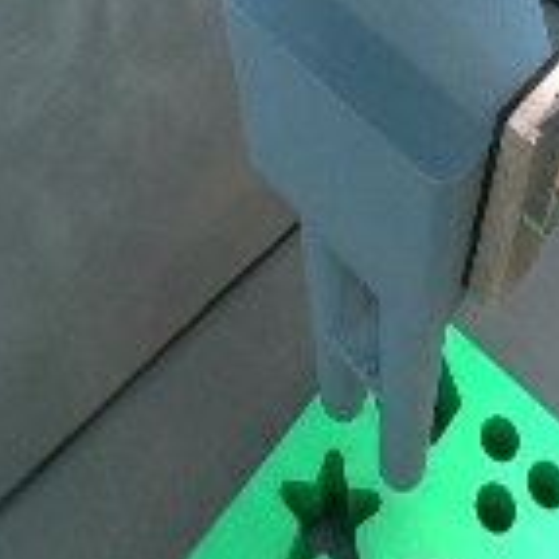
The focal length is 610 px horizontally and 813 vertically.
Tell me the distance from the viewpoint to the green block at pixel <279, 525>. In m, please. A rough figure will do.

Approximately 0.33 m.

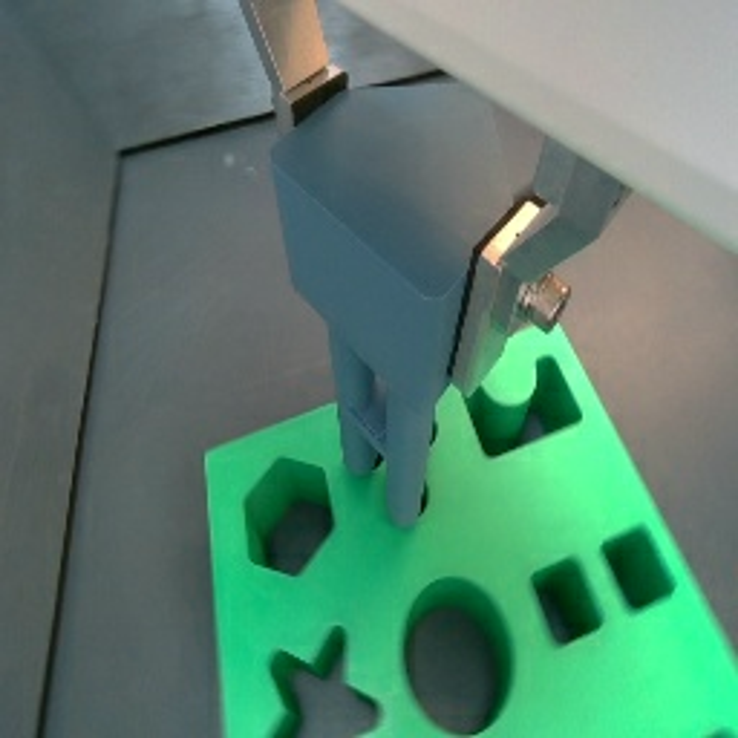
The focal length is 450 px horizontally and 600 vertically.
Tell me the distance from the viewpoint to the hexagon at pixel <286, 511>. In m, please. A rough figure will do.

Approximately 0.30 m.

